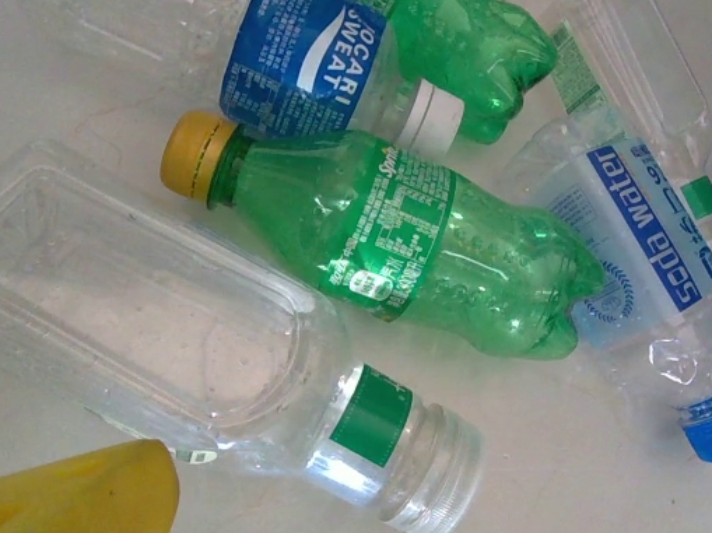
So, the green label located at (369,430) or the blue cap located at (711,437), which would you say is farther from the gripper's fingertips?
the blue cap

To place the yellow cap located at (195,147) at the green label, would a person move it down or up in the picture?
down

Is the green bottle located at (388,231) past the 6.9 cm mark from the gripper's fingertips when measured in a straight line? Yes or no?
yes

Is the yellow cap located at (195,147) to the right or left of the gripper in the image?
left

